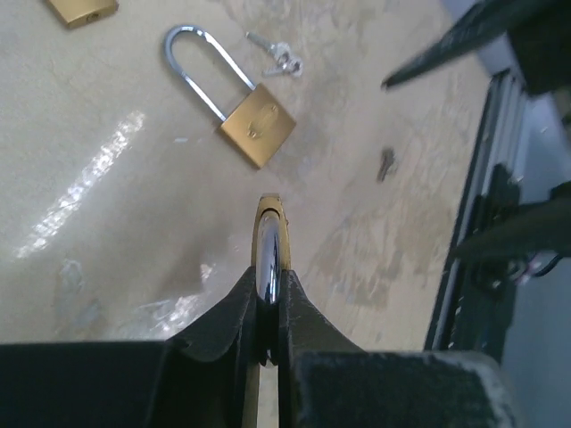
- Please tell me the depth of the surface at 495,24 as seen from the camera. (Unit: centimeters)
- ~13.9 centimeters
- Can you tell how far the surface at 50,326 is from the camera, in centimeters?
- ~19.2 centimeters
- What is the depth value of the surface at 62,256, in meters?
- ~0.199 meters
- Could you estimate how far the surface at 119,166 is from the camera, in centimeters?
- ~22.3 centimeters
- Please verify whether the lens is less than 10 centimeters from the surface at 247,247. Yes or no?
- No
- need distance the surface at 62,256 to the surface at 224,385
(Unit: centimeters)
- ~18.9 centimeters
